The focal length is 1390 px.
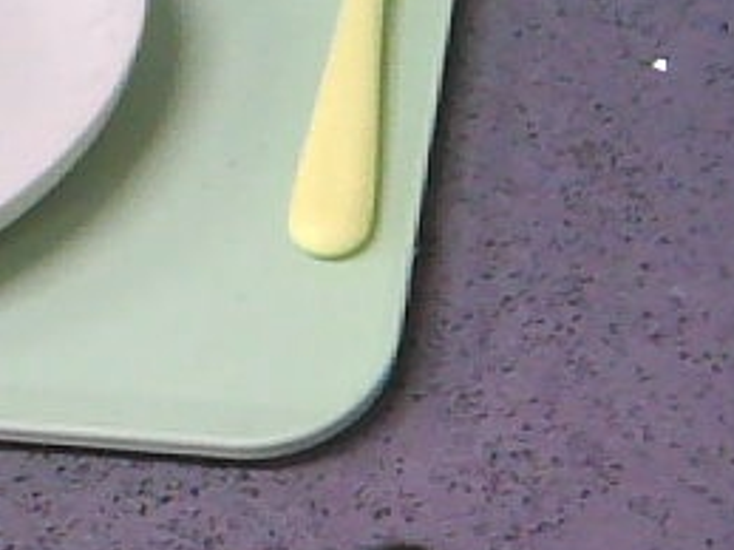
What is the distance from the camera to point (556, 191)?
1.233 ft

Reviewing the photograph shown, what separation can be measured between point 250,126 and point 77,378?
94 millimetres

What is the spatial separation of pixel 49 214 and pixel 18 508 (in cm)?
9.0

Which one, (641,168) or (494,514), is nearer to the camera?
(494,514)

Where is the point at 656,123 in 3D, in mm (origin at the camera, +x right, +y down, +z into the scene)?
(80, -42, 388)

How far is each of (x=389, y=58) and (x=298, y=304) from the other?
9.3cm

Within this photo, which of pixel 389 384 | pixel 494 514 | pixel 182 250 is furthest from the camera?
pixel 182 250

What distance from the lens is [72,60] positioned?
41.6cm

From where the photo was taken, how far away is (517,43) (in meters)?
0.412

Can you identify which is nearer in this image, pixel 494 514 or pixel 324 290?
pixel 494 514

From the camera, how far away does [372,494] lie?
32.2 centimetres

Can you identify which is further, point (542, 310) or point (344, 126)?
point (344, 126)

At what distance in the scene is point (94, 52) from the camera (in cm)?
41.2

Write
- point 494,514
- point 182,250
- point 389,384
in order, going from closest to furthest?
point 494,514, point 389,384, point 182,250

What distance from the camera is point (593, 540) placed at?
31.1 centimetres

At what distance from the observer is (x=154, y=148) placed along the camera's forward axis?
395 mm

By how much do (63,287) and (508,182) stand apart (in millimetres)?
122

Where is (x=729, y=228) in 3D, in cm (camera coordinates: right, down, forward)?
(9.4, -1.2, 36.2)

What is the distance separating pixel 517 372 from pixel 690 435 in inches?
1.71

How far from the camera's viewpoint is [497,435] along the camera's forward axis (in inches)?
12.97

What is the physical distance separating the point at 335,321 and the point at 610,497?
8.1cm

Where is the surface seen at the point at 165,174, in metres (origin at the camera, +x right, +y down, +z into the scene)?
(-0.056, -0.028, 0.388)

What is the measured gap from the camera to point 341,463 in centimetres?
32.8
